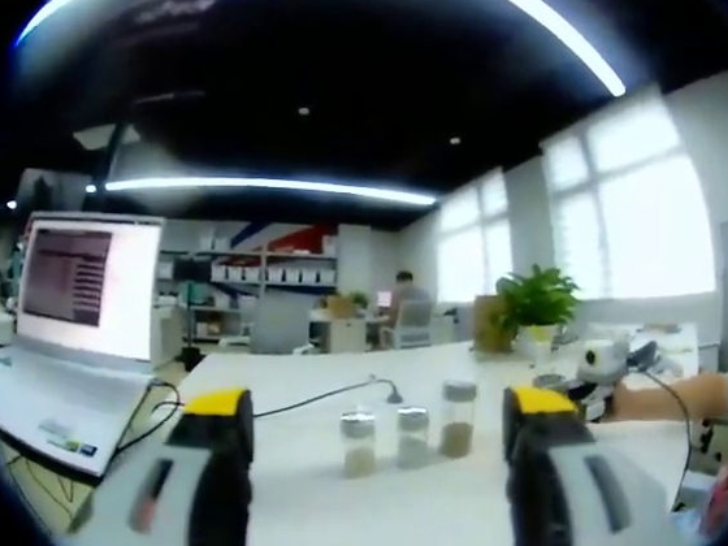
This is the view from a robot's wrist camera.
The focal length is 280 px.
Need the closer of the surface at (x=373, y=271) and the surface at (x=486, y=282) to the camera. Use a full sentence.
Comparing the surface at (x=373, y=271) with the surface at (x=486, y=282), the nearer to the camera is the surface at (x=486, y=282).
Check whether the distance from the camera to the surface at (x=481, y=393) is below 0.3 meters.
No
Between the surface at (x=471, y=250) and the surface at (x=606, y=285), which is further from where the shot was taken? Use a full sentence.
Out of the surface at (x=606, y=285) and the surface at (x=471, y=250), the one further from the camera is the surface at (x=471, y=250).
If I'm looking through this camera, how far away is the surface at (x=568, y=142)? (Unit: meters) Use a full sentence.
Measured from the camera, the surface at (x=568, y=142) is 1.97 meters away.
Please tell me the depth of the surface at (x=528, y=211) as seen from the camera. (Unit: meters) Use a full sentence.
The surface at (x=528, y=211) sits 2.62 meters from the camera.
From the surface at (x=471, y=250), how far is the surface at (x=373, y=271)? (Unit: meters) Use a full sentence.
A straight line from the surface at (x=471, y=250) to the surface at (x=373, y=271) would be 2.30 meters long.
